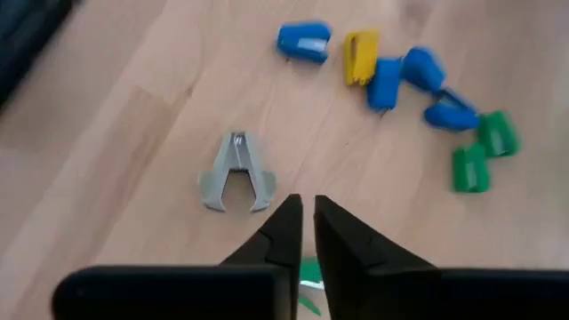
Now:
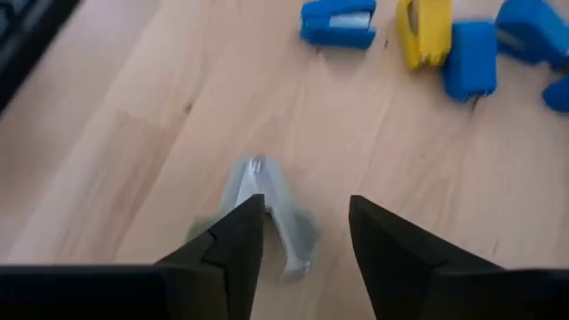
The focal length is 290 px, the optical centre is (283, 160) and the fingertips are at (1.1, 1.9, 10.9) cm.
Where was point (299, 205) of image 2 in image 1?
[266, 168]
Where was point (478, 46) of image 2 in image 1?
[389, 77]
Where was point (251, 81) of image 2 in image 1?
[237, 76]
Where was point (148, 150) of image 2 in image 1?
[158, 119]
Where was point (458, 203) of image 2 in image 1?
[362, 176]
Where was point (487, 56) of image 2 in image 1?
[393, 85]
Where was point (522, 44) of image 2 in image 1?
[416, 78]
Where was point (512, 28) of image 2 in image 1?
[411, 67]
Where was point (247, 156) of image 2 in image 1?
[232, 131]
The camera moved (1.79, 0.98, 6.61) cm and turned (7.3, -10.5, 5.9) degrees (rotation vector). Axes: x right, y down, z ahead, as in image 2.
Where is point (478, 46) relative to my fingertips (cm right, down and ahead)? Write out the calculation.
Match in image 1: (389, 77)
Lens distortion: small
Corrected for the turn = (389, 77) rotated by (-7.3, 10.5, -5.9) degrees = (442, 97)
Disparity in y = 97 - 46 = 51 px
Pixels from centre = 97 - 160 = -63 px
Depth = (focal length · move down - pixels from centre · move ahead) / disparity = (290 · 0.98 - (-63) · 6.61) / 51 = (284.2 - (-416.43)) / 51 = 700.63 / 51 = 13.7 cm
Right of the camera = (x - centre x) · depth / focal length = (478 - 283) · 13.7 / 290 = 9.2 cm
Down from the camera = (y - centre y) · depth / focal length = (46 - 160) · 13.7 / 290 = -5.4 cm
Offset = (right, down, depth) - fingertips = (9.2, -5.4, 13.7) - (1.1, 1.9, 10.9) = (8.1, -7.3, 2.8) cm
Between the fingers? no
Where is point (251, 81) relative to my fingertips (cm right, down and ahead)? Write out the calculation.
Match in image 1: (237, 76)
Lens distortion: small
Corrected for the turn = (237, 76) rotated by (-7.3, 10.5, -5.9) degrees = (285, 118)
Disparity in y = 118 - 81 = 37 px
Pixels from centre = 118 - 160 = -42 px
Depth = (focal length · move down - pixels from centre · move ahead) / disparity = (290 · 0.98 - (-42) · 6.61) / 37 = (284.2 - (-277.62)) / 37 = 561.82 / 37 = 15.2 cm
Right of the camera = (x - centre x) · depth / focal length = (251 - 283) · 15.2 / 290 = -1.7 cm
Down from the camera = (y - centre y) · depth / focal length = (81 - 160) · 15.2 / 290 = -4.1 cm
Offset = (right, down, depth) - fingertips = (-1.7, -4.1, 15.2) - (1.1, 1.9, 10.9) = (-2.8, -6.0, 4.3) cm
Between the fingers? no
